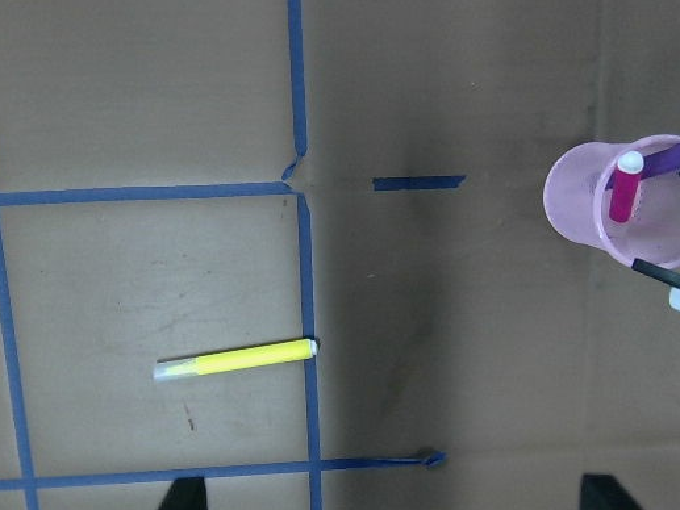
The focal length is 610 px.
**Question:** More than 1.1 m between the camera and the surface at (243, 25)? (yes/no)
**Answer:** No

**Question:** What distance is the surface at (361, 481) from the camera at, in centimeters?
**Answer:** I'd estimate 52.9 cm.

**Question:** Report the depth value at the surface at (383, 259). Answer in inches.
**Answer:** The camera is 19.5 in from the surface at (383, 259).

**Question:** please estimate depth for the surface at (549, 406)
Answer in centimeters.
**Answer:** Approximately 52.5 cm.

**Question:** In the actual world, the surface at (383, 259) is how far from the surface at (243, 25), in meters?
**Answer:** approx 0.210 m

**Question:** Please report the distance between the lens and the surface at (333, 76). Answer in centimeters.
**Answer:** Estimated at 46.9 cm.

